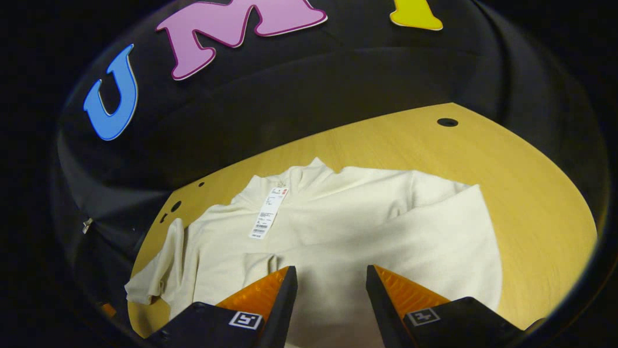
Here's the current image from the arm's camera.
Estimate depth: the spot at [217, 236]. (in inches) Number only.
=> 11.8
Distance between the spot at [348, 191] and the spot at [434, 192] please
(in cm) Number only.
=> 12.4
